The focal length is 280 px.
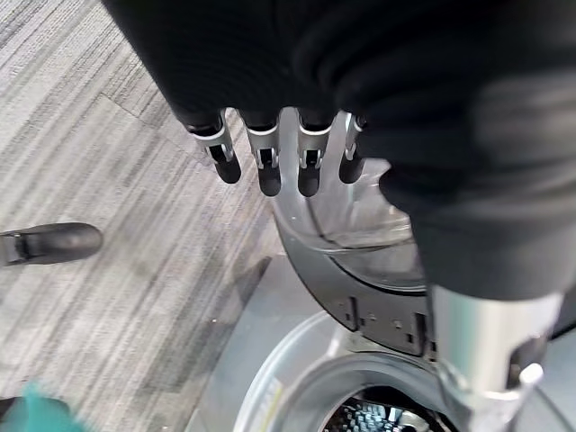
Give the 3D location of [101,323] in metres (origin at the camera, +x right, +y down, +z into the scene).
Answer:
(-0.357, 0.168, 0.518)

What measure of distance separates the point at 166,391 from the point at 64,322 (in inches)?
9.31

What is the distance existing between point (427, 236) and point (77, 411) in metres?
0.691

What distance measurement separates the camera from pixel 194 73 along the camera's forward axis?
2.85 inches

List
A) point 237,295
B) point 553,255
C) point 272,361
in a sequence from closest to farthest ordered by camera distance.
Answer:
1. point 553,255
2. point 272,361
3. point 237,295

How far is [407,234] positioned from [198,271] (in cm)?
45.5

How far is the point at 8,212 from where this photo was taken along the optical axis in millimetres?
445

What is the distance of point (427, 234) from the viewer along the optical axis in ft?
0.216

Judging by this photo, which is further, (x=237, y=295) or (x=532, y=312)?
(x=237, y=295)

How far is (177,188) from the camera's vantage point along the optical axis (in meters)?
0.571

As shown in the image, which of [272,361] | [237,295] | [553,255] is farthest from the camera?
[237,295]

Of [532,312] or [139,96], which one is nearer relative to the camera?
[532,312]

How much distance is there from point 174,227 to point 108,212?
0.374 feet

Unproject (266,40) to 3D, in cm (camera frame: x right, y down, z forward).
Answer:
(-0.6, -4.2, 6.2)

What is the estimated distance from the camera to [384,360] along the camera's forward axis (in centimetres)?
32.8

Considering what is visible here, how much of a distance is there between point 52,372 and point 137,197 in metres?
0.336

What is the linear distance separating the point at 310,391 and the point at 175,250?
372 millimetres

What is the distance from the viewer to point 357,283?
1.126ft

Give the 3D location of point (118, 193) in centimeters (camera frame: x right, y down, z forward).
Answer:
(-32.8, -7.2, 52.2)

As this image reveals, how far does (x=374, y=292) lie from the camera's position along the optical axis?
0.323 m

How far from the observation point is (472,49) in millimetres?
41

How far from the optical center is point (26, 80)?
0.447m

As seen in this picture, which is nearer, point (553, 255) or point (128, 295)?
point (553, 255)
